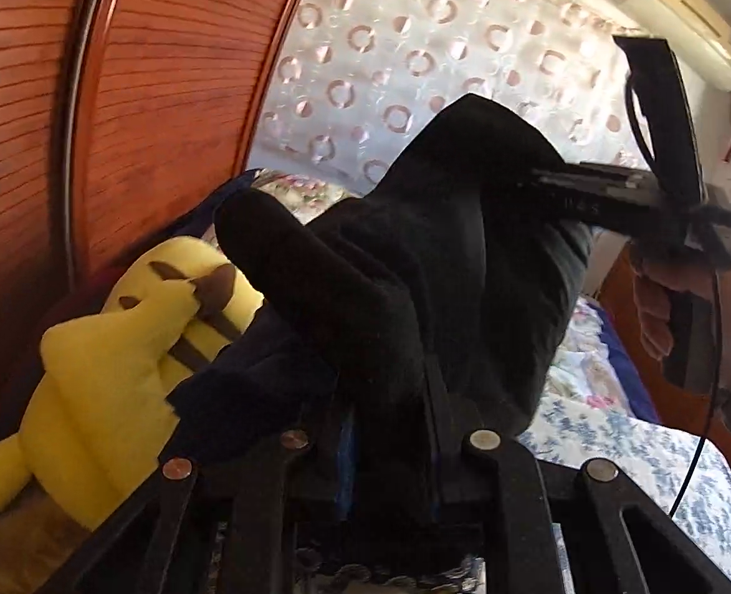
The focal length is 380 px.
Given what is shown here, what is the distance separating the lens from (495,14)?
1.45m

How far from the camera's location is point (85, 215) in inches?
18.42

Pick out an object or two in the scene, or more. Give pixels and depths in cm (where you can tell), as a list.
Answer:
- yellow plush toy (107, 372): 26.2 cm
- blue-flowered sheet (617, 452)
- black knit garment (462, 240)

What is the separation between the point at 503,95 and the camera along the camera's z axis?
1663 millimetres

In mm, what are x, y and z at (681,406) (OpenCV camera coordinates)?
(1346, 505, 1197)

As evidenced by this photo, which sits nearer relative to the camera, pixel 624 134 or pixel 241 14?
pixel 241 14

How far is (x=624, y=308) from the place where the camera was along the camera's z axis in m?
1.81

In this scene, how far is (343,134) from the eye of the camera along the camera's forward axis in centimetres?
189.0

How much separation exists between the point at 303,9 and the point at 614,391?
2.16 m

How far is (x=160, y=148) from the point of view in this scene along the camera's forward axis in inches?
24.32

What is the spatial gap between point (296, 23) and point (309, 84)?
0.36m

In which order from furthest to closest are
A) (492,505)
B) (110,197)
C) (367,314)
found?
(110,197) > (367,314) > (492,505)

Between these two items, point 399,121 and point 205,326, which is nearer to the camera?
point 205,326

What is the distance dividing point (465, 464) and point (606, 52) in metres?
2.24

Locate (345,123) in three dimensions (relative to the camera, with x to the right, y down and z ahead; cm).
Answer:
(-11.3, -89.8, 185.8)

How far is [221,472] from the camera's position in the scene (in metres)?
0.07

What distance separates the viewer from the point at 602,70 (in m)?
1.47

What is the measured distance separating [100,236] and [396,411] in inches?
25.17
